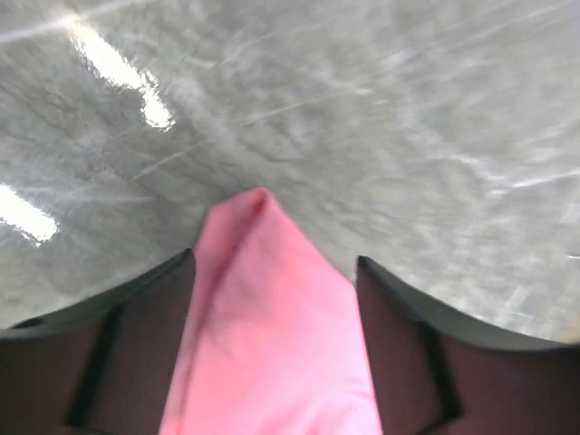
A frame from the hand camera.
depth to the surface at x=364, y=312 ... 136 millimeters
the surface at x=254, y=98 range from camera ... 209 millimeters
point-to-point distance the surface at x=254, y=98–the surface at x=183, y=185 ... 66 millimeters
measured depth of the surface at x=88, y=46 ... 168 millimeters
line length the surface at x=535, y=141 to the surface at x=364, y=312 ... 303 millimeters
closer to viewer the surface at x=183, y=185 vs the surface at x=141, y=16 ... the surface at x=141, y=16
